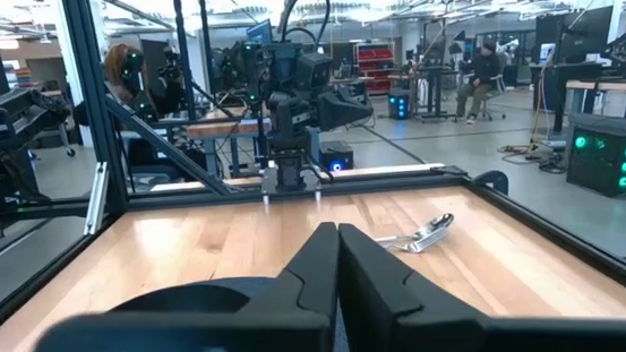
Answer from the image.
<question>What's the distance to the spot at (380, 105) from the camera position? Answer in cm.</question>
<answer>It's 445.7 cm away.</answer>
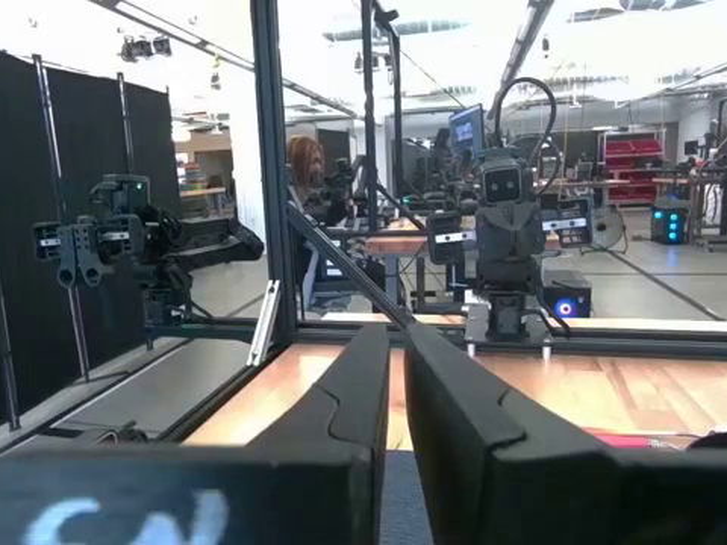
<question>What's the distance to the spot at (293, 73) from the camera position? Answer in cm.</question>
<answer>It's 400.2 cm away.</answer>
